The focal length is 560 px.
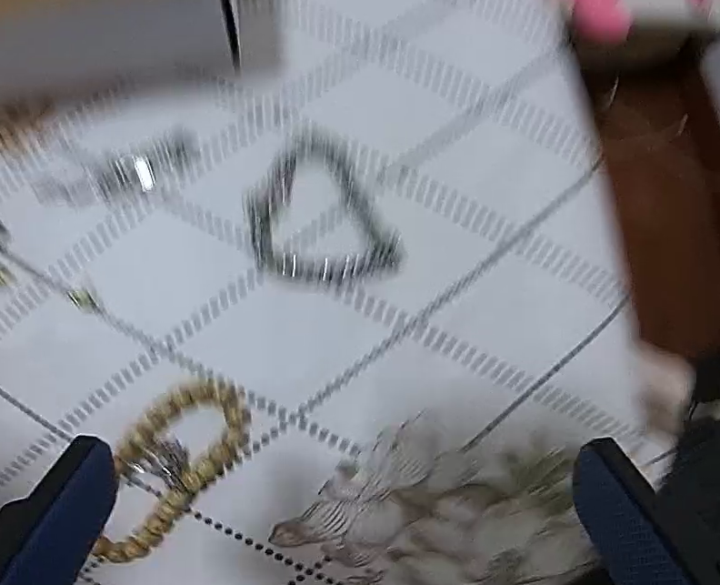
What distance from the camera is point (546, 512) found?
23.8cm

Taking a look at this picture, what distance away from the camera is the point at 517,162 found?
0.840ft

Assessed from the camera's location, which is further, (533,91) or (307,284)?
(533,91)

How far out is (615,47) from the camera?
0.663m

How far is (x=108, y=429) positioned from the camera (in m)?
0.224

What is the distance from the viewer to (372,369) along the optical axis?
0.782 ft

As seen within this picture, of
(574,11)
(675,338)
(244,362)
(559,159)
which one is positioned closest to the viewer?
(244,362)

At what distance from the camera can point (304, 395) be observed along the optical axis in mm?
234

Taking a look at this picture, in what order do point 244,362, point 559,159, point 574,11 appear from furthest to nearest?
point 574,11
point 559,159
point 244,362

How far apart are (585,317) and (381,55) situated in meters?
0.159

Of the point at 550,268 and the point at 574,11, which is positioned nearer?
the point at 550,268

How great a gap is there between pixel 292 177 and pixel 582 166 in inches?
5.57

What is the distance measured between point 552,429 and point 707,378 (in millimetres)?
628

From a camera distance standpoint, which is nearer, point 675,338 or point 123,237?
point 123,237

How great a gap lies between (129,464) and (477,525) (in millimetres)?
156

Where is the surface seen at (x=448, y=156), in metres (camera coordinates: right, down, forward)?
(0.041, -0.063, 0.253)

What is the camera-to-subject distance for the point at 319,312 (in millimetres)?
239

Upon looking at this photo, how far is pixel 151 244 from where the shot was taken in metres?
0.236

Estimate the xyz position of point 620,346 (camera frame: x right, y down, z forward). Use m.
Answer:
(0.125, 0.026, 0.248)

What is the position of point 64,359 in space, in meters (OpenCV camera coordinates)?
(-0.132, 0.031, 0.225)

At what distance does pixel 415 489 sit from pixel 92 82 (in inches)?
9.56

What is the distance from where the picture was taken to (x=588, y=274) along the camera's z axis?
25.2 centimetres

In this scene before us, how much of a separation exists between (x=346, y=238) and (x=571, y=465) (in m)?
0.147
